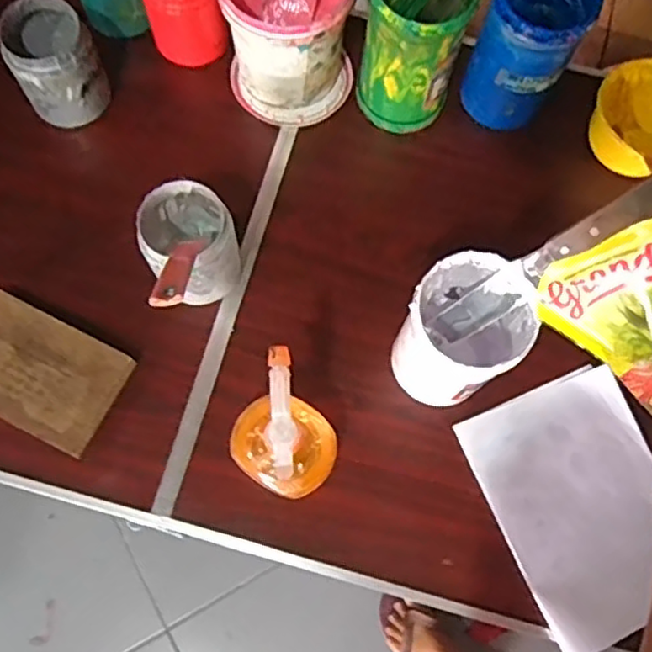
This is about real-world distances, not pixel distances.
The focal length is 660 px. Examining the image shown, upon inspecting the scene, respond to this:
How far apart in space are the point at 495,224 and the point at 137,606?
38.89 inches

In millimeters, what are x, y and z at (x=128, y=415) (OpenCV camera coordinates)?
(-184, 83, 608)

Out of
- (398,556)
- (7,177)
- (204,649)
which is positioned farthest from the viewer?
(204,649)

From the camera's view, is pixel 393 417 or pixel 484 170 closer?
pixel 393 417

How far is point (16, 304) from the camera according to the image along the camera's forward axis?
61.0cm

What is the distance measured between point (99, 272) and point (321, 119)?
11.00 inches

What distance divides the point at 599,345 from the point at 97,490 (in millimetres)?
435

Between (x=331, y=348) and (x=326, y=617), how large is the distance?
73.4 cm

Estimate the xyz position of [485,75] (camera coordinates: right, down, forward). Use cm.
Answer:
(16.1, -25.2, 67.0)

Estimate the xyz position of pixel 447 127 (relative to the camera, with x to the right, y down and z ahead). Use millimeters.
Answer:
(131, -214, 715)

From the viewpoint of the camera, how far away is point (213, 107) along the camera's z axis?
0.706 meters

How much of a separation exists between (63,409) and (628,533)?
0.527 meters

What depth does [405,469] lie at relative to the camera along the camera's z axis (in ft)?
1.989

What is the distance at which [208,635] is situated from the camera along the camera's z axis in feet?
3.774

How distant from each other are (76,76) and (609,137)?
1.700 feet

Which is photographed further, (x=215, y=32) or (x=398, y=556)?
(x=215, y=32)

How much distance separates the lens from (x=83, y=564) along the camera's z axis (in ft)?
3.975

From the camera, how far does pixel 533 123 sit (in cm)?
72.0

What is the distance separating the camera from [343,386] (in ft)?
2.047

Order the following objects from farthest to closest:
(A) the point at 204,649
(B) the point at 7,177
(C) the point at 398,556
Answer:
(A) the point at 204,649, (B) the point at 7,177, (C) the point at 398,556

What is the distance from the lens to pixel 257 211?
26.15 inches

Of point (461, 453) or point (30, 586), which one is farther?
point (30, 586)

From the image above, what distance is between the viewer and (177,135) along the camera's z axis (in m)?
0.690
